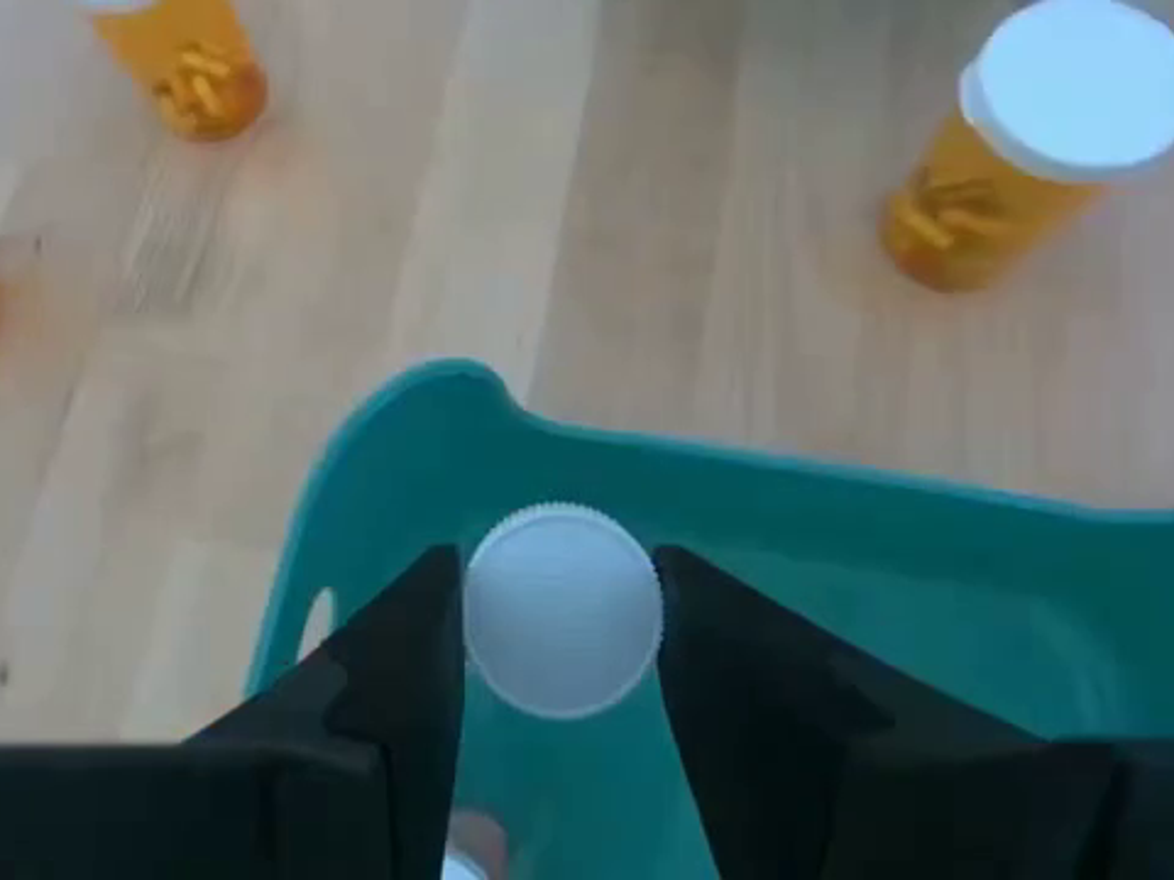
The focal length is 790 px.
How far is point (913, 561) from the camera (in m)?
0.198
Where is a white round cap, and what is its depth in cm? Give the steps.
Position in the image: (563, 600)
Endpoints: (562, 504), (562, 717)
Size in pixels = 717 - 504 = 213 px
True size: about 2.6 cm
Distance from the camera = focal length * true size / size in pixels = 790 * 2.6 / 213 = 9.6 cm
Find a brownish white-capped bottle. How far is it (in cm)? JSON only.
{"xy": [1079, 94], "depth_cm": 17.1}
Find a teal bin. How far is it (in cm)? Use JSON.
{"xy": [1074, 612], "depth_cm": 19.4}
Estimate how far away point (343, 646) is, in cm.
7.5
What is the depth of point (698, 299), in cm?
23.7
